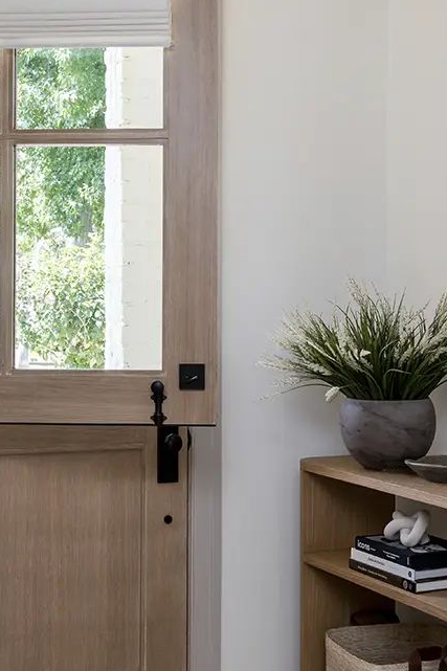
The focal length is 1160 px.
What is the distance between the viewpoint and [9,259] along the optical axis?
9.33 ft

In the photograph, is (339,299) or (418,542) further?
(339,299)

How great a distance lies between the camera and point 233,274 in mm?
3156

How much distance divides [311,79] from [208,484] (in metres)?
1.16

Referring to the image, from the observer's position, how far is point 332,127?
3270mm

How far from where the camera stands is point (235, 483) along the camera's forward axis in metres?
3.18

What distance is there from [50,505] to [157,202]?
2.72ft

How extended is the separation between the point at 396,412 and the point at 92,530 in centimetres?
85

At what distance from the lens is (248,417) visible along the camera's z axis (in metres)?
3.19

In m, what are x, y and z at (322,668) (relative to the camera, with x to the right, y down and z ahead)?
(0.27, 0.89, 3.14)

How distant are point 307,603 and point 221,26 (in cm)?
157

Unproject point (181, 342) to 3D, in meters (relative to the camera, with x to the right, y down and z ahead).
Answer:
(-0.10, 0.02, 2.83)

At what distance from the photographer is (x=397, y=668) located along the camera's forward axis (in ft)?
9.03

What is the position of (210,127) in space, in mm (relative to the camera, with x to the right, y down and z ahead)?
(-31, -515, 2845)

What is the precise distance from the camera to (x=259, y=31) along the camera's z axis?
3.16 metres

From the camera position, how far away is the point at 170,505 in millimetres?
3096

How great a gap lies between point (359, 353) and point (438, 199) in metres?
0.54

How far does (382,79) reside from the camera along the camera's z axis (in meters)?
3.34

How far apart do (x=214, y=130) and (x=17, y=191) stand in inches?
20.0
